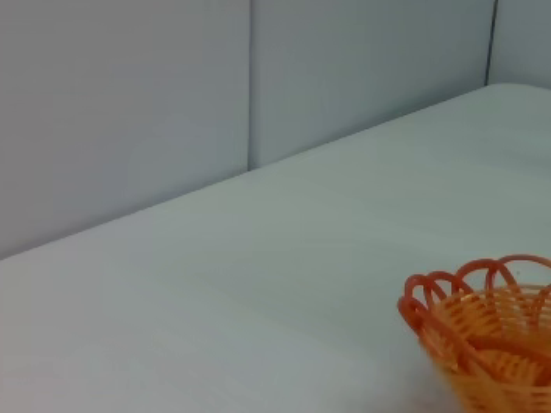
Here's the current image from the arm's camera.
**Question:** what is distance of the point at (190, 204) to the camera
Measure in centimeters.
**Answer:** 62.0 centimeters.

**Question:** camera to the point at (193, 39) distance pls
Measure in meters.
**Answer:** 0.609 meters.

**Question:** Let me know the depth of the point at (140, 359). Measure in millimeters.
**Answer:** 434 millimeters.

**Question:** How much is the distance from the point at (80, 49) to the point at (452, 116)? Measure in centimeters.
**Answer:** 40.9 centimeters.

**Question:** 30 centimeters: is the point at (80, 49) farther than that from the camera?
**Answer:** Yes.

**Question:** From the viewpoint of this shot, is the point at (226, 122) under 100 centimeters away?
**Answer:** Yes.

